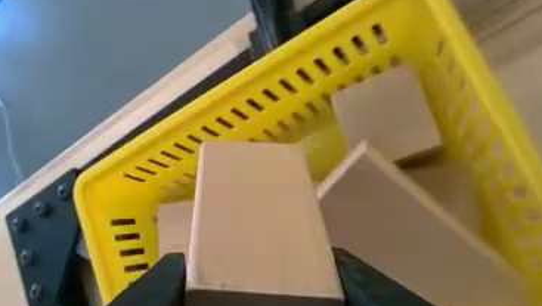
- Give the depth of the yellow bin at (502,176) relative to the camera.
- Around 14.7 centimetres.
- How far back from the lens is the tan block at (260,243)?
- It's 10.0 centimetres away.
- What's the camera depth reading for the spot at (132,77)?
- 136.6 centimetres, roughly.
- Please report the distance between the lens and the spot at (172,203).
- The depth is 21.3 centimetres.
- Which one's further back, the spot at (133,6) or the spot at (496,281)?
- The spot at (133,6).
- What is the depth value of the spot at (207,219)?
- I'd say 10.6 centimetres.
